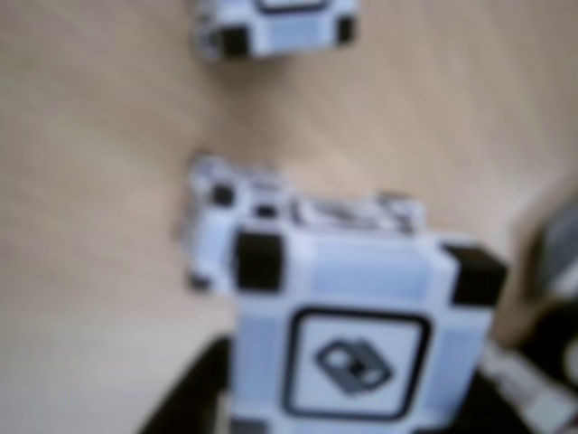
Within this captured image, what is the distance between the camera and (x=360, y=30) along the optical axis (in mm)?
117

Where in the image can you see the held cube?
(356, 339)

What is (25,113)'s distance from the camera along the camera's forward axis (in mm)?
95
